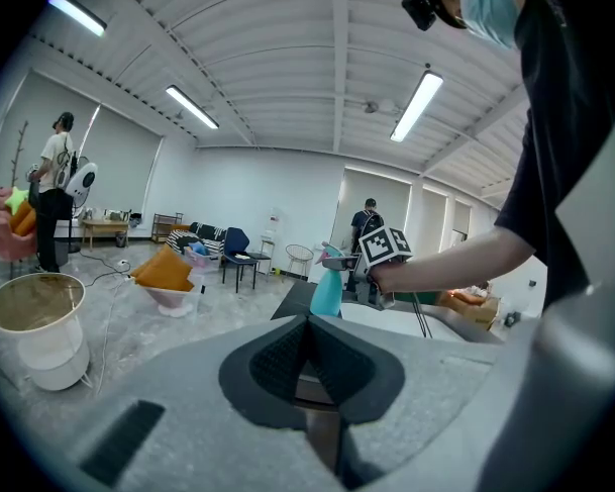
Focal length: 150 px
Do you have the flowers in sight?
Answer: no
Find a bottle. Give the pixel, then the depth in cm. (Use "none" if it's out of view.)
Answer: (327, 288), 41 centimeters
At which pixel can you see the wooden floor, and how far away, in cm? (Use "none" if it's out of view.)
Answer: none
